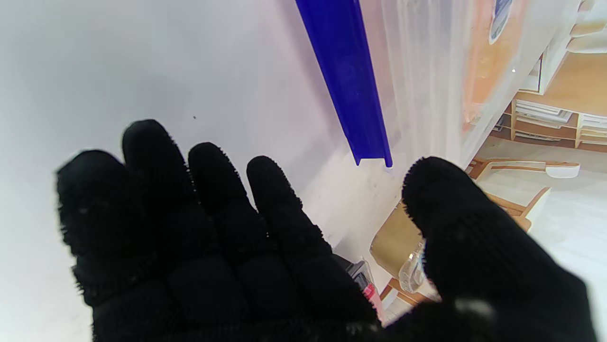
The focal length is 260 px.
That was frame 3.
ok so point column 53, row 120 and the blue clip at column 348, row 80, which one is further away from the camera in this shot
That would be the blue clip at column 348, row 80.
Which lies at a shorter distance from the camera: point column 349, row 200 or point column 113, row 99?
Point column 113, row 99, I think.
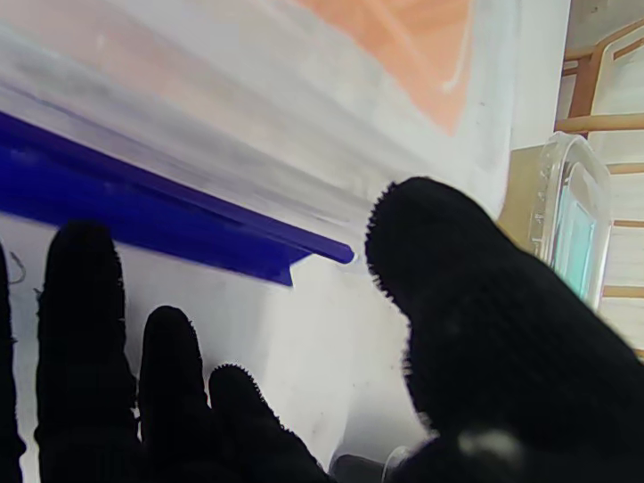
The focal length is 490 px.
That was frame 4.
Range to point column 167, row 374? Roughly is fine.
Roughly 129 mm from the viewpoint.
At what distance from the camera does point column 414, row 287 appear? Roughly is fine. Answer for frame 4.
About 76 mm.
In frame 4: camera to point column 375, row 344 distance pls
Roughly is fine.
It's roughly 262 mm from the lens.
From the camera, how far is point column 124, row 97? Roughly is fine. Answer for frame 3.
Approximately 110 mm.
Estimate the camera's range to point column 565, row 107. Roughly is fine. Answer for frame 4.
It's roughly 604 mm from the lens.
